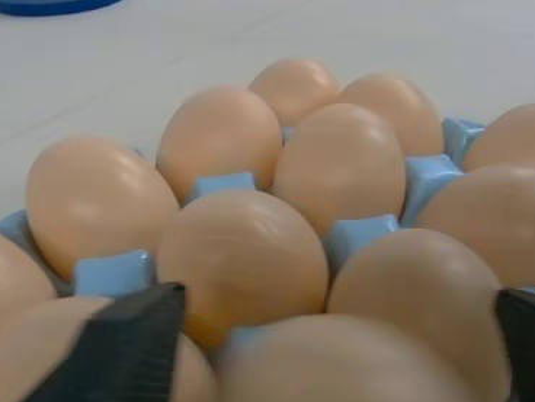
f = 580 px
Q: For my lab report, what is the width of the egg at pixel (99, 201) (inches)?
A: 1.6
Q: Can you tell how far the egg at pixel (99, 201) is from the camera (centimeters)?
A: 16.1
